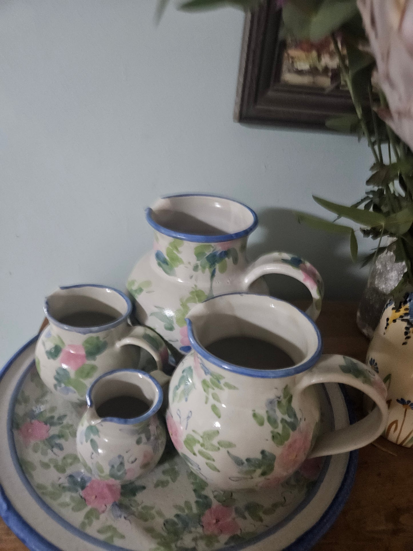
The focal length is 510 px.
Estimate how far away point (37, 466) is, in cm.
42.2
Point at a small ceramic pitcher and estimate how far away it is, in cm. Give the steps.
Position in the image: (261, 400)
Edges: (170, 392), (385, 400)
Apparent size = √((385 - 170)² + (400 - 392)²) = 215 px
True size ≈ 15.9 cm
Depth = focal length · true size / apparent size = 510 · 15.9 / 215 = 37.7 cm
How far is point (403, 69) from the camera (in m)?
0.192
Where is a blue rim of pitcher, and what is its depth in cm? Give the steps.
Position in the image: (257, 372)
Edges: (189, 341), (320, 354)
Apparent size = √((320 - 189)² + (354 - 341)²) = 132 px
True size ≈ 9.1 cm
Depth = focal length · true size / apparent size = 510 · 9.1 / 132 = 35.2 cm
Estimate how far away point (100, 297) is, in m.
0.497
